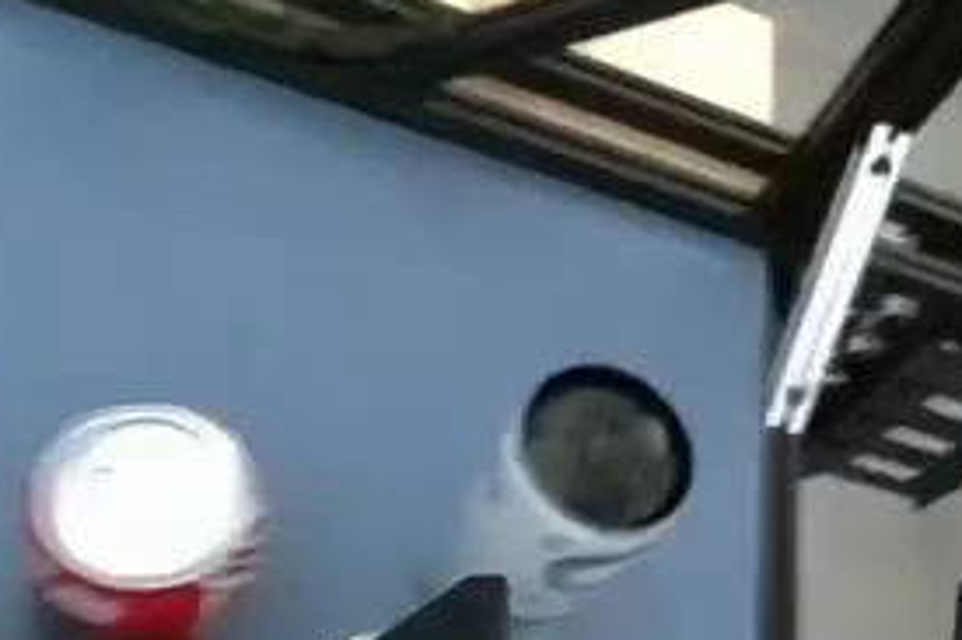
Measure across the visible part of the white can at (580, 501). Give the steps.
Real size ≈ 5.2 cm
Edges: (501, 447), (648, 547)
Size in pixels = √((648 - 501)² + (547 - 447)²) = 178 px
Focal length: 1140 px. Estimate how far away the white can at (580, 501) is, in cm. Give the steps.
Depth = focal length · real size / size in pixels = 1140 · 5.2 / 178 = 33.3 cm
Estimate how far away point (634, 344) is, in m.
0.563
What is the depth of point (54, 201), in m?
0.476
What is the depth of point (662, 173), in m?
0.590
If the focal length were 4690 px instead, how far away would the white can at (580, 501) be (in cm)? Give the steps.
Depth = focal length · real size / size in pixels = 4690 · 5.2 / 178 = 137.0 cm
